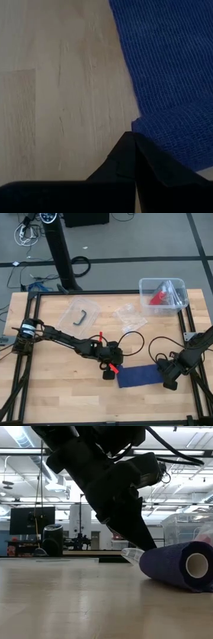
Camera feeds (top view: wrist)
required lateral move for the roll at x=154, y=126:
right
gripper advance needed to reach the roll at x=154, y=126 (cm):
1.0
